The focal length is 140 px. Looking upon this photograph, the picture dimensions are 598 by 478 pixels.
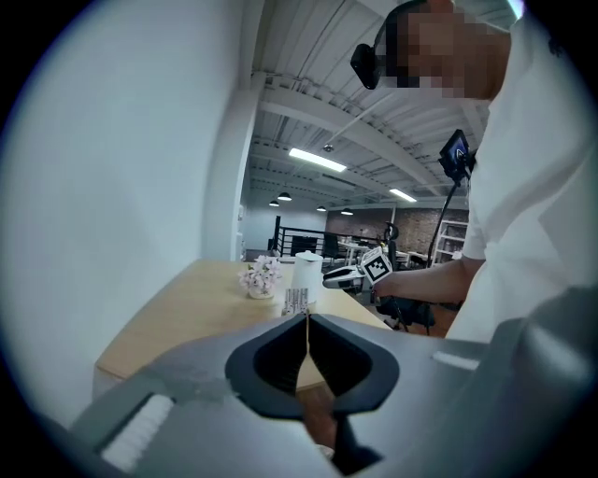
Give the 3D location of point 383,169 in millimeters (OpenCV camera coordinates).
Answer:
(2006, -1759, 3002)

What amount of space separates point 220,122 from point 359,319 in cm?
174.0

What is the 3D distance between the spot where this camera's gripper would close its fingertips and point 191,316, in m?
0.550

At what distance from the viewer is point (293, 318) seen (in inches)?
3.70

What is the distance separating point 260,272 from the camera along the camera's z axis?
576mm

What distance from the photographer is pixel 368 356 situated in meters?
0.049

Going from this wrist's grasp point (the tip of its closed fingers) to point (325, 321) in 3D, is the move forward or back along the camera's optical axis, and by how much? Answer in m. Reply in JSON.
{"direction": "back", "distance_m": 0.023}

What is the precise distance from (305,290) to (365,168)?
12.119 feet

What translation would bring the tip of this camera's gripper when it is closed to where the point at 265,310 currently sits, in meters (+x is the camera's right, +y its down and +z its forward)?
(-0.164, 0.246, 0.446)

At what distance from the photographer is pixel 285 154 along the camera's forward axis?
298.1 cm

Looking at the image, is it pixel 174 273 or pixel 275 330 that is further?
pixel 174 273

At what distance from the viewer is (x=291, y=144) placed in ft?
8.712

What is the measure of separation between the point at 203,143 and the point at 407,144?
3090 millimetres

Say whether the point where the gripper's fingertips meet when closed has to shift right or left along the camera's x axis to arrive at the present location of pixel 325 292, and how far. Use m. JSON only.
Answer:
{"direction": "right", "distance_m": 0.131}

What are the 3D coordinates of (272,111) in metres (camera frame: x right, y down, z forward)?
(-0.387, -1.667, 1.429)

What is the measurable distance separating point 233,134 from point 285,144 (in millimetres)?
1911

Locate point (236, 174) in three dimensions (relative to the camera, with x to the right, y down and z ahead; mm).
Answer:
(-614, -623, 1185)

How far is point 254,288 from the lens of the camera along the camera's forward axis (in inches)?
23.16

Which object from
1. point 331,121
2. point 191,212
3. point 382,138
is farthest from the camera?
point 382,138

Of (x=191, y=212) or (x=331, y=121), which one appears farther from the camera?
(x=331, y=121)

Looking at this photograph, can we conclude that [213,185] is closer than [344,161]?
Yes

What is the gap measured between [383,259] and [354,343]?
348 mm

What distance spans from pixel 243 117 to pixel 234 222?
3.571 feet

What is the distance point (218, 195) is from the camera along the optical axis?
1.152m

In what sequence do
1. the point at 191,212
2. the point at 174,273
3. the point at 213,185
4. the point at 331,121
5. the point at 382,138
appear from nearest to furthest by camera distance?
the point at 174,273 → the point at 191,212 → the point at 213,185 → the point at 331,121 → the point at 382,138

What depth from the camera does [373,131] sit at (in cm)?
179.9

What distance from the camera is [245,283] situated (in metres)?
0.581
